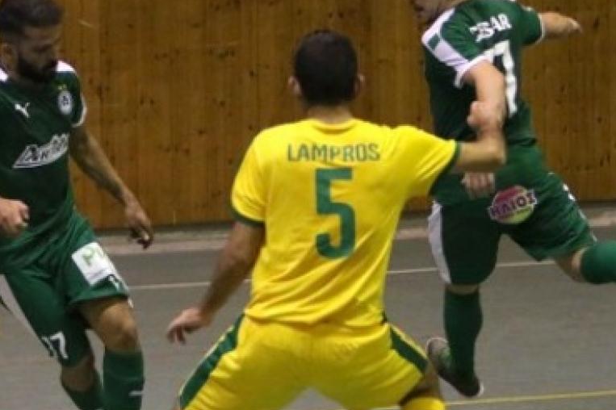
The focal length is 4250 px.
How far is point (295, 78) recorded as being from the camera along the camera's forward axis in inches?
507

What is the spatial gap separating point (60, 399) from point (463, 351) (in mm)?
2556

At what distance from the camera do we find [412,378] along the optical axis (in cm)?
1303

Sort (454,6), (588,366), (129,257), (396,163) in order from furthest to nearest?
1. (129,257)
2. (588,366)
3. (454,6)
4. (396,163)

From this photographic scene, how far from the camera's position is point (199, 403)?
1291cm

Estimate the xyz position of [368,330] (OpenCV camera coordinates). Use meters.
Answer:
(0.18, 0.38, 12.79)

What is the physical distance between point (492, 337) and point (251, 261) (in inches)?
422

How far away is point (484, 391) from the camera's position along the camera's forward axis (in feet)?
65.6

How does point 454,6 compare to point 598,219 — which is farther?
point 598,219

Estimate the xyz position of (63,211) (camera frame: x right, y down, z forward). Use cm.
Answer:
(-94, 2, 1627)

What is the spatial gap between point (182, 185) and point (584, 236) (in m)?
15.4

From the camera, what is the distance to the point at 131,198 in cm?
1666

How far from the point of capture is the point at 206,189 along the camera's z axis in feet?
109

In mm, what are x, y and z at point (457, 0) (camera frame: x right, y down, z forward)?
(613, -841, 17459)

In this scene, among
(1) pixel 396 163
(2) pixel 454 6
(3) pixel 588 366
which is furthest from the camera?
(3) pixel 588 366

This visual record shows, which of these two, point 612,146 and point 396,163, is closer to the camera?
point 396,163

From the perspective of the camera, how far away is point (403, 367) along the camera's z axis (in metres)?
13.0

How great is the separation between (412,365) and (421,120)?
2146 centimetres

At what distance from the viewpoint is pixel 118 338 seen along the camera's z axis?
15.8 m

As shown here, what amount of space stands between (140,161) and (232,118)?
86 centimetres

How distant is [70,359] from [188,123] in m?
17.0

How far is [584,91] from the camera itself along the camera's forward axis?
3525 cm
